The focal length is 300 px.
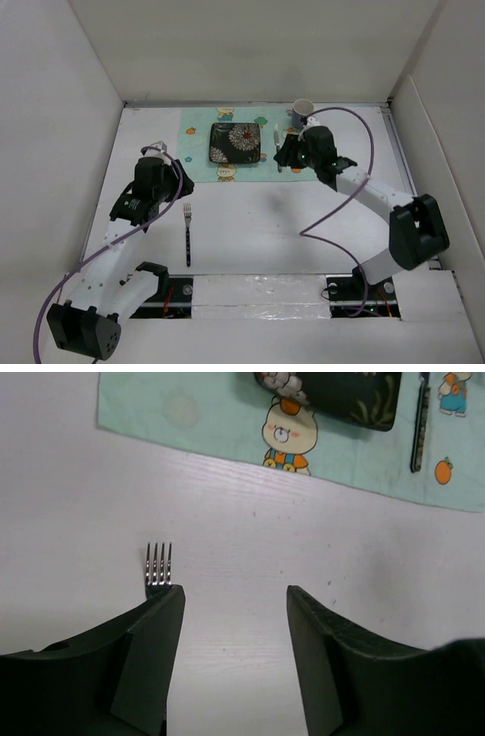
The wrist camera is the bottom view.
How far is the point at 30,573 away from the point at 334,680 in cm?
27.1

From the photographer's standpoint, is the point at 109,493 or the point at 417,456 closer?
the point at 109,493

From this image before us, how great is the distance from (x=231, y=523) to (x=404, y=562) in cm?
26.5

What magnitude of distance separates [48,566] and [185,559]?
0.119m

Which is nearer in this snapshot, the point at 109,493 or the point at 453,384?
the point at 109,493

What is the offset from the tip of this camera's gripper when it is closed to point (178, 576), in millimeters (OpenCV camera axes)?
(-61, 2, 149)

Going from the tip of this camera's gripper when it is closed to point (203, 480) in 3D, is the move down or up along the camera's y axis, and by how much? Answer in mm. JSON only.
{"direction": "up", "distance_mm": 95}

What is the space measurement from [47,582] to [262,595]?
0.687ft

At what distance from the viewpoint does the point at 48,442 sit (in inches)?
9.73

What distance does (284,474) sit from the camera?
0.334 m

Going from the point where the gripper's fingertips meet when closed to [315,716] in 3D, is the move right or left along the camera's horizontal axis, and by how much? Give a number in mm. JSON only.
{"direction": "right", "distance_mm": 28}

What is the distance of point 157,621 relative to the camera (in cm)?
10.8

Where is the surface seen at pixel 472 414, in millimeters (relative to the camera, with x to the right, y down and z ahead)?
(344, -216, 443)

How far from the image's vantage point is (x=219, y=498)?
0.308 m

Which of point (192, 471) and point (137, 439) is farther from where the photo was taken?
point (192, 471)

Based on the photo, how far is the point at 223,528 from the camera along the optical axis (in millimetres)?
312

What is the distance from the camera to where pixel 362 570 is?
38.9cm

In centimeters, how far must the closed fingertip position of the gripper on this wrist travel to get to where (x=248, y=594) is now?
18.2

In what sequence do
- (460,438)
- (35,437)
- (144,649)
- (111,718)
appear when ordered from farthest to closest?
(460,438) > (35,437) > (144,649) > (111,718)

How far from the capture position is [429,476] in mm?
420

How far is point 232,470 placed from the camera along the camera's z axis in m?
0.310

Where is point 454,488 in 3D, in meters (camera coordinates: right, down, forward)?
(0.317, -0.106, 0.443)

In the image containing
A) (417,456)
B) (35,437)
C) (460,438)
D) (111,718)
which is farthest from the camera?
(460,438)

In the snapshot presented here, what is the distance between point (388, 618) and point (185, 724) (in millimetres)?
300

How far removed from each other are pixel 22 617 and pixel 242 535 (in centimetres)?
21.4

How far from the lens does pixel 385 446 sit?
0.385 metres

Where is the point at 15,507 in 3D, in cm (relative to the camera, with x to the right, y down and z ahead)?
(-18.9, -4.2, 24.2)
